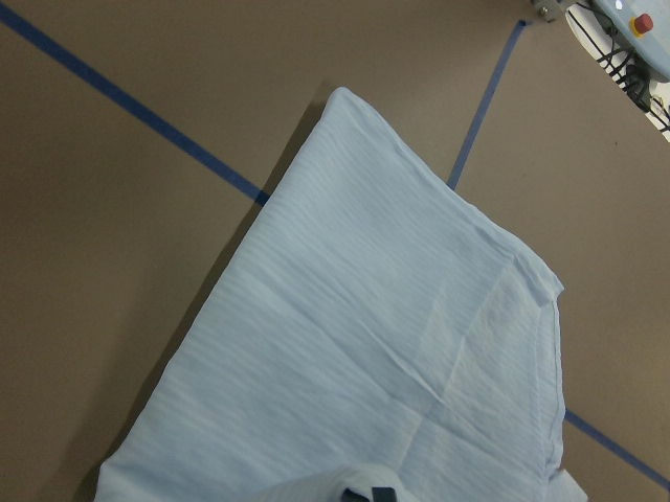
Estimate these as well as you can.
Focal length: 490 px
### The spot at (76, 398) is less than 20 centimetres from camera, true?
Nope.

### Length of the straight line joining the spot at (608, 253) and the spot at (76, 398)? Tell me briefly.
Just about 52.2 centimetres.

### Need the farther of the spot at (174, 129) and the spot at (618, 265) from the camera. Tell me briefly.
The spot at (618, 265), by depth.

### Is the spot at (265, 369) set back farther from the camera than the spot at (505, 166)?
Nope.

